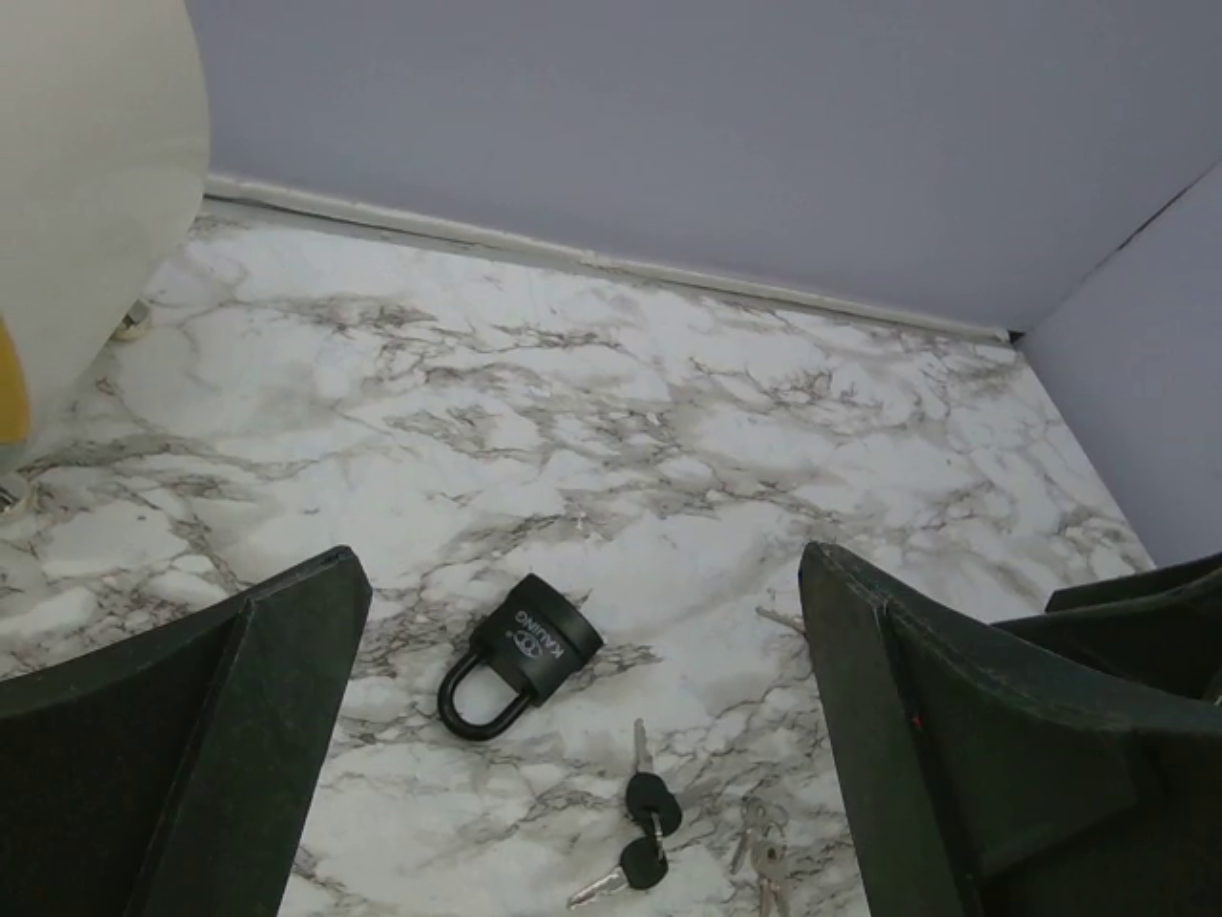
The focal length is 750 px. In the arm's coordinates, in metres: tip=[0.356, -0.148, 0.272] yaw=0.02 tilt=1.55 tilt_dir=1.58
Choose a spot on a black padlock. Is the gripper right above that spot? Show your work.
Black padlock: at (537, 639)
Going straight down, the gripper lands at: (388, 841)
Gap right in the picture ≈ 0.055 m
Gap up in the picture ≈ 0.096 m
Picture right, in the arm's axes = (cos(yaw), sin(yaw)) = (cos(0.02), sin(0.02)) = (1.000, 0.020)
Picture up, in the arm's axes = (-sin(yaw), cos(yaw)) = (-0.020, 1.000)
Move = gap right · picture right + gap up · picture up = 0.055 · (1.000, 0.020) + 0.096 · (-0.020, 1.000) = (0.053, 0.097) m
Goal = tip + move = (0.356, -0.148) + (0.053, 0.097) = (0.409, -0.051) m
Length of the move = √(0.053² + 0.097²) = 0.111 m
Lined up (within 0.02 m)? 0.111 ≥ 0.02, so no
